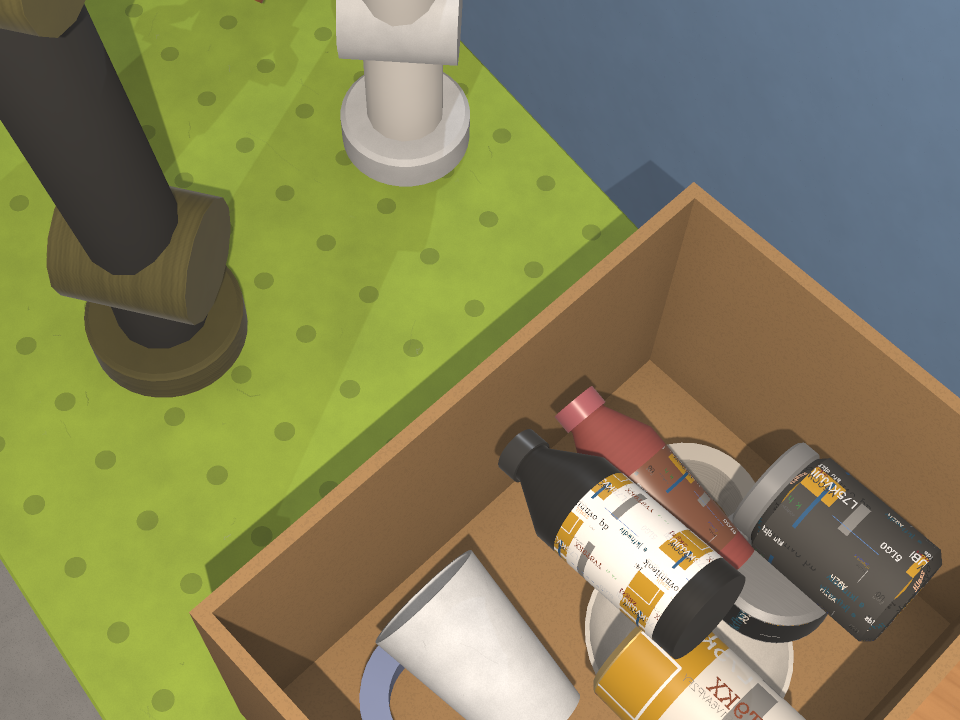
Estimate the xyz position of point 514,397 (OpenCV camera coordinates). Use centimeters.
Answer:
(2.1, 2.3, 89.3)

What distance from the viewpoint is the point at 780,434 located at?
3.280 feet

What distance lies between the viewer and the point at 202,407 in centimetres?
105.7

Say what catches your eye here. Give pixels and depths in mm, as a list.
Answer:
- bottle [624, 543]: 786 mm

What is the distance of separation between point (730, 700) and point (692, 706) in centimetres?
2.1

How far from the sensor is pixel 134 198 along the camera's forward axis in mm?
860

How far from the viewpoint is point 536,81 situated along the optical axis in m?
1.816

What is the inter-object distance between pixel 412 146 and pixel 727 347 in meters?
0.311

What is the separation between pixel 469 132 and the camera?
1163mm

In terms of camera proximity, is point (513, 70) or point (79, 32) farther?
point (513, 70)

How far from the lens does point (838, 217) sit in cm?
142.5

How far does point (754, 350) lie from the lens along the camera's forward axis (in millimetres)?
952

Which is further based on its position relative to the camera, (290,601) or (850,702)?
(850,702)

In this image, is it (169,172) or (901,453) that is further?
(169,172)

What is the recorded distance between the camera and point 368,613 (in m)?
0.984

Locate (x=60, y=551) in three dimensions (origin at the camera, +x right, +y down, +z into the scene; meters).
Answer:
(-0.294, 0.134, 1.004)

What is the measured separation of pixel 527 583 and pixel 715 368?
20.0 centimetres

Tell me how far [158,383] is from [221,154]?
0.224 m
